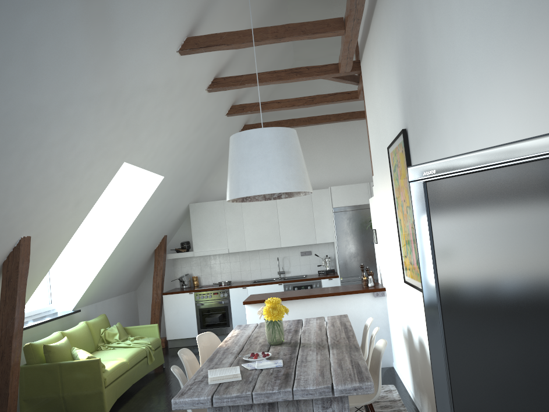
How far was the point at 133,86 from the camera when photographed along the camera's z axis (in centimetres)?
463

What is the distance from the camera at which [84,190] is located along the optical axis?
504 centimetres

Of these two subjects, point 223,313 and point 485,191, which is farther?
point 223,313

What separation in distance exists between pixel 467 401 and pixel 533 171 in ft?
1.31

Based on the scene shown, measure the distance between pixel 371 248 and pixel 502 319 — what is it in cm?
760

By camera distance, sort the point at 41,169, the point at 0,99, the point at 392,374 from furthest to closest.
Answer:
the point at 392,374 > the point at 41,169 > the point at 0,99

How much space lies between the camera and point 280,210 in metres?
8.75

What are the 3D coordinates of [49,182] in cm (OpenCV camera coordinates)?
(-189, -20, 437)

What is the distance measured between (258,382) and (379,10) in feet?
10.2

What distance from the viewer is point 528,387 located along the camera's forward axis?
77 cm

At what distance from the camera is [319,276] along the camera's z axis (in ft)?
28.2

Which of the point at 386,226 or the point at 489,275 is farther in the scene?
the point at 386,226

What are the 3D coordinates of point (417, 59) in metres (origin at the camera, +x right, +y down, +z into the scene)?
(0.88, -0.90, 3.15)

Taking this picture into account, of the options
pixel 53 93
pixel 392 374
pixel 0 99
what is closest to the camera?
pixel 0 99

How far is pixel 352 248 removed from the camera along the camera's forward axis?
27.3 ft

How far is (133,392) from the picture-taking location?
608 centimetres

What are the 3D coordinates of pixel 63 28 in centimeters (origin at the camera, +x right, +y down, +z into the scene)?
(-136, -114, 334)

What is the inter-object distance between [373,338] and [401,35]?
230 centimetres

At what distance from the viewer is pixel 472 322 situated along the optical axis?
85 cm

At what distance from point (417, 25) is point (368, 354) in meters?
2.71

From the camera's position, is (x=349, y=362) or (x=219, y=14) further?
(x=219, y=14)

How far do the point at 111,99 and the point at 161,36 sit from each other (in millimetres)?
707

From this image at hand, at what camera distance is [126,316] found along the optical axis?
874cm
